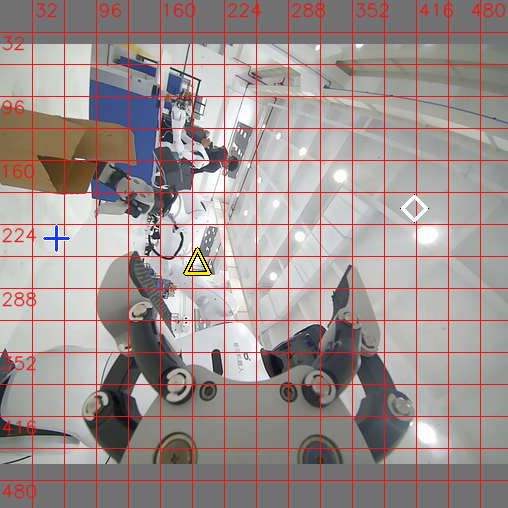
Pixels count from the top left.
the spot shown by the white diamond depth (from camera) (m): 3.80
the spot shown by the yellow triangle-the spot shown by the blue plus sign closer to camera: spot shown by the blue plus sign
